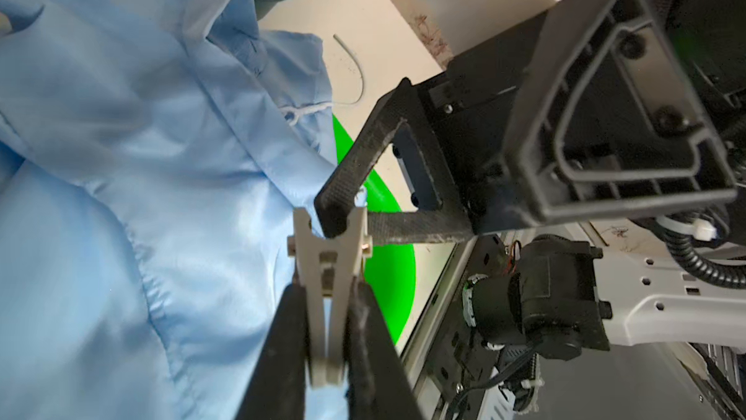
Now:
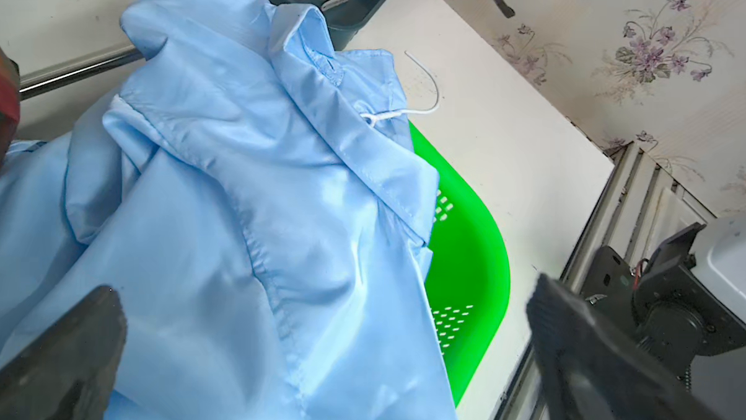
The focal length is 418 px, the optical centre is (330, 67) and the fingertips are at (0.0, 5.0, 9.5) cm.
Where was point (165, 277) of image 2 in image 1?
[28, 337]
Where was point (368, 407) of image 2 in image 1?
out of view
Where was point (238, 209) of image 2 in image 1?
[133, 241]
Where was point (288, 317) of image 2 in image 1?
[193, 386]
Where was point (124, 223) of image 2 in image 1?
out of view
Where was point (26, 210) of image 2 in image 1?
out of view
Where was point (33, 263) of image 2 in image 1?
out of view
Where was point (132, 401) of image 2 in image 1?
out of view
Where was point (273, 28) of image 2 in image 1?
[190, 2]
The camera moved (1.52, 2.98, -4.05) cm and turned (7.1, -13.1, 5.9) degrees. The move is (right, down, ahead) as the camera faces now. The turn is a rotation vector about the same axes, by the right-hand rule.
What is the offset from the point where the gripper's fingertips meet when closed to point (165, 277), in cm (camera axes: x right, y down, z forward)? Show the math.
In image 1: (28, 337)
Lens distortion: small
Corrected for the turn = (28, 337) rotated by (-7.1, 13.1, -5.9) degrees = (164, 402)
Parallax in y = 402 − 277 = 125 px
Pixels from centre = 402 − 67 = 335 px
Depth = (focal length × move down − pixels from centre × move ahead) / parallax = (418 × 2.98 − 335 × (-4.05)) / 125 = (1245.64 − (-1356.75)) / 125 = 2602.39 / 125 = 20.8 cm
Right of the camera ≈ -8.2 cm
Down from the camera ≈ 9.8 cm
From the fingertips = (right, down, depth) − fingertips = (-8.2, 9.8, 20.8) − (0.0, 5.0, 9.5) = (-8.2, 4.8, 11.3) cm
If I closed now, would that point be between the fingertips? no
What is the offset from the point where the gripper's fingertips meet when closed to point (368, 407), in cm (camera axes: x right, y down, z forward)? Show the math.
In image 1: out of view, so can't triangulate
Depth ≈ 19.1 cm
Right of the camera ≈ 1.7 cm
Down from the camera ≈ 14.6 cm
From the fingertips = (right, down, depth) − fingertips = (1.7, 14.6, 19.1) − (0.0, 5.0, 9.5) = (1.7, 9.6, 9.6) cm
If I closed now, would that point be between the fingertips? no
